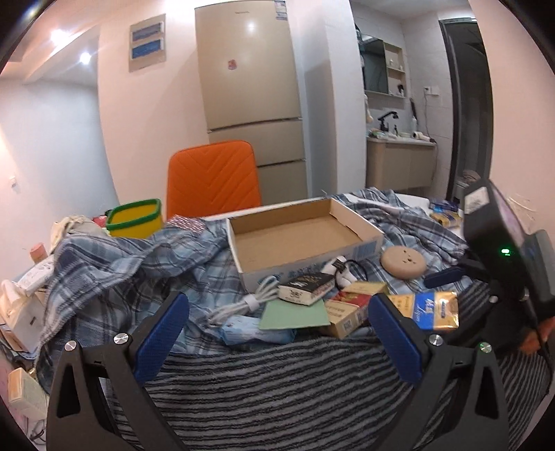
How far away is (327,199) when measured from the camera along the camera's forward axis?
1.535ft

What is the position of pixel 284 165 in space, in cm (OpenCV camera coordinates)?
(4.2, -37.0, 114.6)

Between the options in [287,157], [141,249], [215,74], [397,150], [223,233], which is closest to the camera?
[141,249]

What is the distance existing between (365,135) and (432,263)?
1229 mm

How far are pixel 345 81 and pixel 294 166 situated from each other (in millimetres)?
676

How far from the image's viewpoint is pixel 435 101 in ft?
4.209

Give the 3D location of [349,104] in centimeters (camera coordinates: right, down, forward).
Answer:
(46.1, -80.4, 112.1)

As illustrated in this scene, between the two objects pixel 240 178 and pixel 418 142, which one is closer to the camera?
pixel 240 178

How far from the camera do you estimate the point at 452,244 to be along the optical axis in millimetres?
303

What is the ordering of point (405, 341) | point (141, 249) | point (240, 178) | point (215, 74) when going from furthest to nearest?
point (215, 74)
point (240, 178)
point (141, 249)
point (405, 341)

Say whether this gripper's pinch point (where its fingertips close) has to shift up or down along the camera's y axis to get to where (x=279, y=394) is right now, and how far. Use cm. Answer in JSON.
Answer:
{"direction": "down", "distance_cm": 9.1}

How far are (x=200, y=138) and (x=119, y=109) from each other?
76.1 cm

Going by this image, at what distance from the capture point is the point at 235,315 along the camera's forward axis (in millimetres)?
235

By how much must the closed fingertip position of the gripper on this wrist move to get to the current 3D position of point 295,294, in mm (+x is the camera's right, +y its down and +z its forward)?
(21, 37, 108)

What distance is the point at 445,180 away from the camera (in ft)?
4.882

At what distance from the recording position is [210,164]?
0.687m

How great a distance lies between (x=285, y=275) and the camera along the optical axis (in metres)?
0.290

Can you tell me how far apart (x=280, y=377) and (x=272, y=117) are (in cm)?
112.4

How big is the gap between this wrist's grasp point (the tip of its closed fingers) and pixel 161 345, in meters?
0.077

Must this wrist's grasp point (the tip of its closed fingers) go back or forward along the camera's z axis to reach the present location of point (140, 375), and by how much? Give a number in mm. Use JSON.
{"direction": "back", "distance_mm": 77}

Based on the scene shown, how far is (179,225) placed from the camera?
17.29 inches

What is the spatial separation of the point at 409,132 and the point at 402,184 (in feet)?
2.473

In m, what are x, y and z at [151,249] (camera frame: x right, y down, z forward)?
(-0.151, 0.021, 0.226)

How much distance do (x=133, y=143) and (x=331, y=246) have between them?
1652 millimetres

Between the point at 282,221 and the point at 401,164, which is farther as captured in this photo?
the point at 401,164

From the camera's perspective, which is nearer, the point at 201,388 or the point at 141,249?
the point at 201,388

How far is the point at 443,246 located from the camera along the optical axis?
0.306 meters
